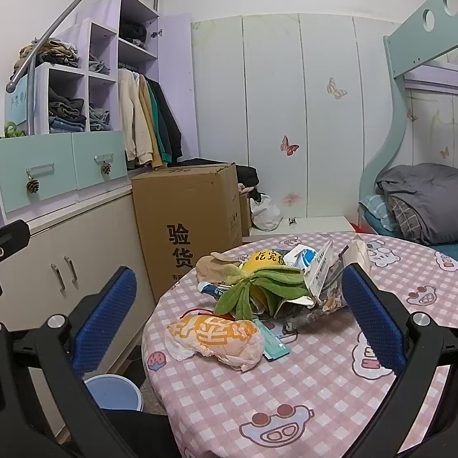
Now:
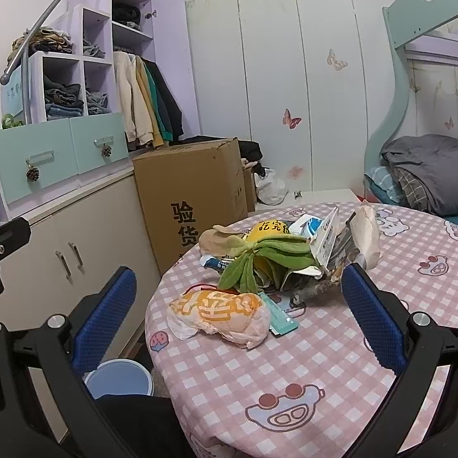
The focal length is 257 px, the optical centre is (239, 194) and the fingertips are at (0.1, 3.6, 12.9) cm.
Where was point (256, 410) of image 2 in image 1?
[249, 428]
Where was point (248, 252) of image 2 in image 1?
[245, 281]
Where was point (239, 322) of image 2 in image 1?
[235, 347]
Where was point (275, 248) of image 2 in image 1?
[270, 278]
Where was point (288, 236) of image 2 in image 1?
[283, 267]
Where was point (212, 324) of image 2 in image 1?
[209, 348]
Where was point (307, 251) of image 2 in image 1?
[301, 282]
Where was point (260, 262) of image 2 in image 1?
[255, 291]
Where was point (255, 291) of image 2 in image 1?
[250, 317]
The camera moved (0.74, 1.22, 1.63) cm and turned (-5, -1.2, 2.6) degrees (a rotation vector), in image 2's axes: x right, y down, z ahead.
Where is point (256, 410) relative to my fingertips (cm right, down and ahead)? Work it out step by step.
Same point in image 1: (249, 428)
Lens distortion: too large to triangulate
Depth ≈ 15.8 cm
Right of the camera ≈ 1.4 cm
Down from the camera ≈ 18.3 cm
From the fingertips = (right, down, depth) - fingertips = (1.4, 18.3, 15.8) - (0.1, 3.6, 12.9) = (1.3, 14.7, 2.9) cm
Between the fingers? no
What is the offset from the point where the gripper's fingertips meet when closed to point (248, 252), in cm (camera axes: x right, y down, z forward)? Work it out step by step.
Same point in image 1: (245, 281)
Lens distortion: small
With the camera's turn undone = (245, 281) rotated by (5, 1.2, -2.6) degrees = (254, 256)
Parallax in x = 254 - 248 = 6 px, too small to triangulate
Depth ≈ 30.7 cm
Right of the camera = (x - centre x) · depth / focal length = (248 - 239) · 30.7 / 257 = 1.1 cm
Down from the camera = (y - centre y) · depth / focal length = (252 - 194) · 30.7 / 257 = 6.9 cm
From the fingertips = (right, down, depth) - fingertips = (1.1, 6.9, 30.7) - (0.1, 3.6, 12.9) = (1.0, 3.3, 17.8) cm
Between the fingers? no
